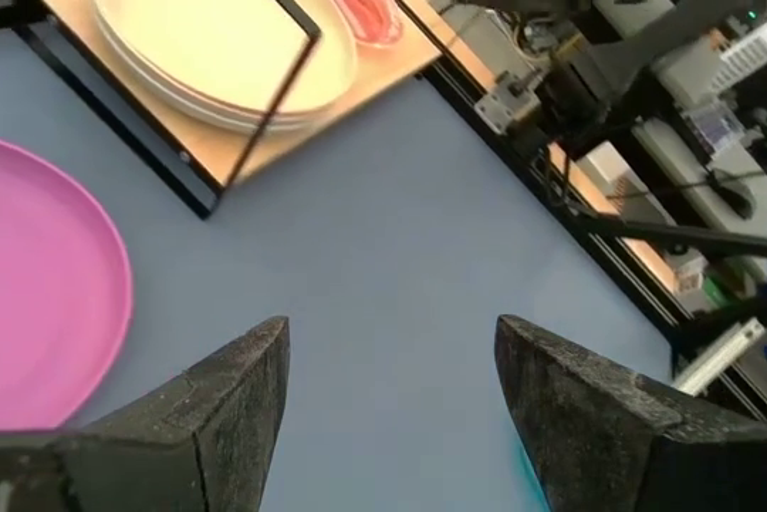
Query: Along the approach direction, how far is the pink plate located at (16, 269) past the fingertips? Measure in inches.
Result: Close to 6.0 in.
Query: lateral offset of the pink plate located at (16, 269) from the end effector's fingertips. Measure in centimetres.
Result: Around 21.1 cm to the left.
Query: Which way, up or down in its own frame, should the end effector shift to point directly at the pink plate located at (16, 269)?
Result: It's down.
